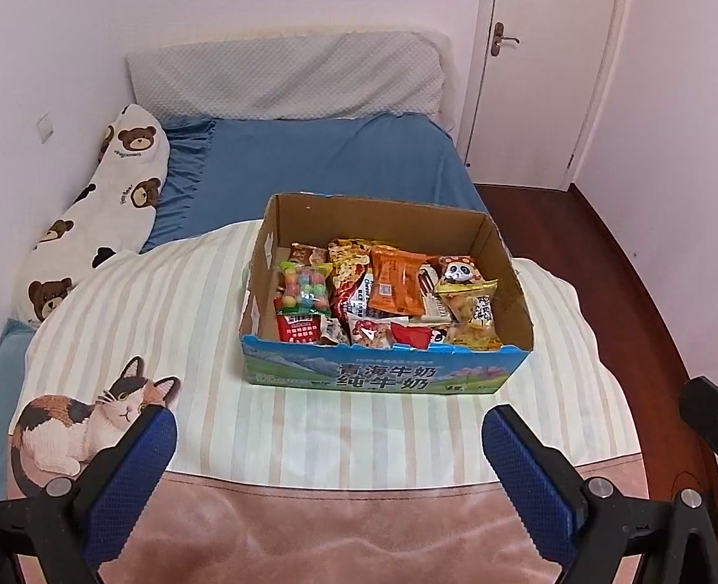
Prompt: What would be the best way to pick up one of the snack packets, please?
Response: Please grip the packet gently by its sealed edge so that the contents aren't crushed.

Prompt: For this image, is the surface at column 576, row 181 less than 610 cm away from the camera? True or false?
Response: True.

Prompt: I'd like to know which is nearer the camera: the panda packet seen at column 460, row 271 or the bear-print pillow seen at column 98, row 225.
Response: panda packet

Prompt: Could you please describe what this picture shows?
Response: An open cardboard box filled with assorted packaged snacks sits on a bed in a small bedroom, with two gripper fingers visible in the foreground.

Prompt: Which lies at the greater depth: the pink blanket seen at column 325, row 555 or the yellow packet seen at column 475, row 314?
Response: yellow packet

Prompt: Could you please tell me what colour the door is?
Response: The door is white.

